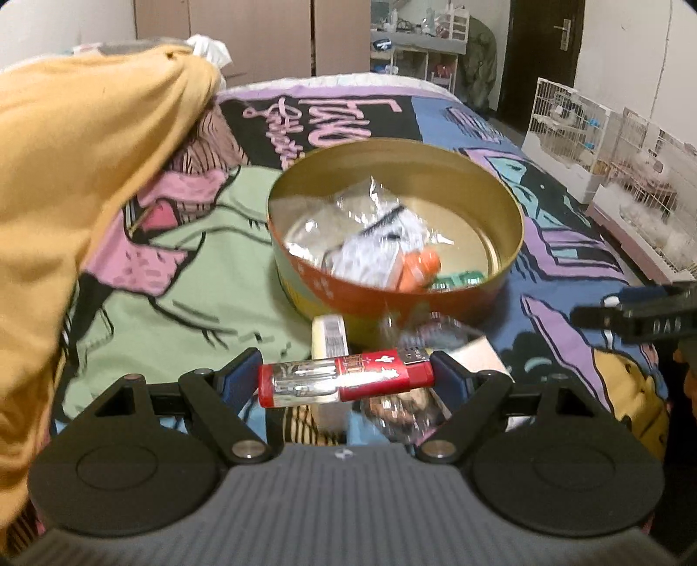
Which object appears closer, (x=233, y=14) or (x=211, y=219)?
(x=211, y=219)

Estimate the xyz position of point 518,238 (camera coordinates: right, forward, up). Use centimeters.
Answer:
(17.1, 28.7, 3.8)

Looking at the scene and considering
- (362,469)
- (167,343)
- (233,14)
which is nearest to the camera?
(362,469)

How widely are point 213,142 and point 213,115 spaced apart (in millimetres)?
196

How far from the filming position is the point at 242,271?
1.129 feet

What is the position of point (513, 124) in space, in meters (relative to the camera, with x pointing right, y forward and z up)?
(1.442, 2.287, 1.311)

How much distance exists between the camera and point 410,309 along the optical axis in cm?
24.0

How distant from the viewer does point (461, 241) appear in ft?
1.234

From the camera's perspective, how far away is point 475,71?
2.230 metres

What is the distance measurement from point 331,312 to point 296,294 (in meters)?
0.042

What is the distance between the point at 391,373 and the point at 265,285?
233 mm

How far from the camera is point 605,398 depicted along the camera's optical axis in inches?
8.60

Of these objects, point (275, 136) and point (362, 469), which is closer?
point (362, 469)

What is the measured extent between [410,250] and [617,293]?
29.8cm

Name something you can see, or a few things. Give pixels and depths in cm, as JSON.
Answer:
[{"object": "barcode", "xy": [329, 337], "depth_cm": 22.8}, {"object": "red lighter", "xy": [346, 380], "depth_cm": 12.5}, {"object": "round tin", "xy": [474, 183], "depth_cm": 37.1}, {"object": "yellow cloth", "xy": [87, 165], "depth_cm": 32.9}, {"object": "patterned bedspread", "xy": [183, 296], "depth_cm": 31.5}, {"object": "white box", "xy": [477, 355], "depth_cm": 22.0}]

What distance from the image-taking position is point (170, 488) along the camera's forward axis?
4.3cm

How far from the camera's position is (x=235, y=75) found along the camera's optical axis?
1.773m

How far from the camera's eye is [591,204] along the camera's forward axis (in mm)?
1259
